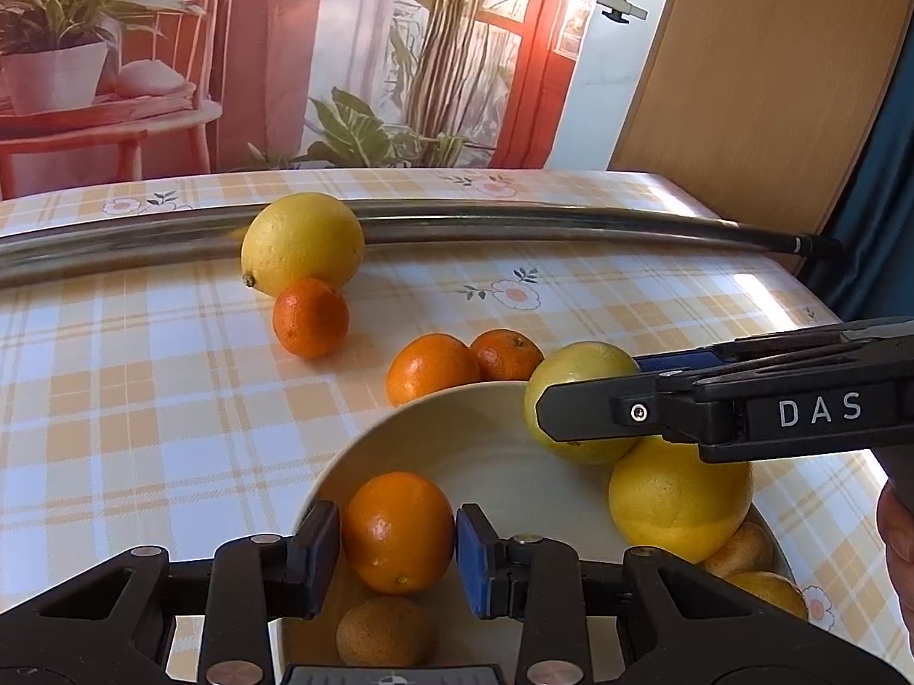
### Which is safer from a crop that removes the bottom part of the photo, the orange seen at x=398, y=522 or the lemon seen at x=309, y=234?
The lemon

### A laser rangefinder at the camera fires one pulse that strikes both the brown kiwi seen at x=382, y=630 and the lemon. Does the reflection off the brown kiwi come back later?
No

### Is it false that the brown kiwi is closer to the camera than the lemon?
No

